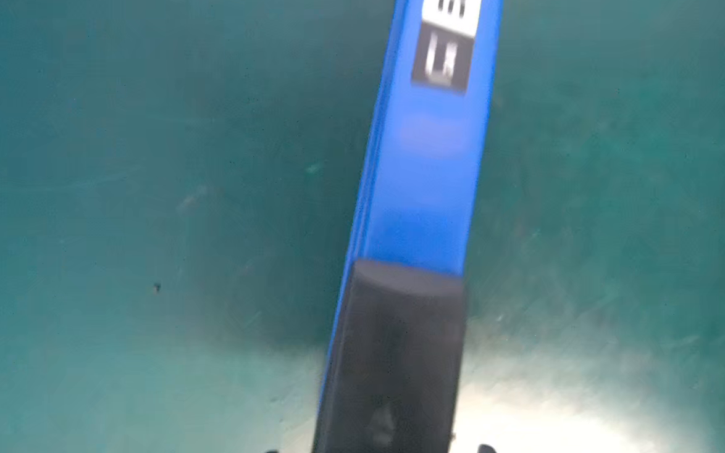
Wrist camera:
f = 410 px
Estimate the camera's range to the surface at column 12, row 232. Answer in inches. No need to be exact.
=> 6 inches
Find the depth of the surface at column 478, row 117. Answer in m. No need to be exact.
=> 0.09 meters
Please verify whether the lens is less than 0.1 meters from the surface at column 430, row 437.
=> yes
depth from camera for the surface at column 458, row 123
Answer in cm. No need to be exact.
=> 9 centimeters
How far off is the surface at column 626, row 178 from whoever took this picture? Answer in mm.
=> 134 millimeters
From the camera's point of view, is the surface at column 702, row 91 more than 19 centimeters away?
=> no
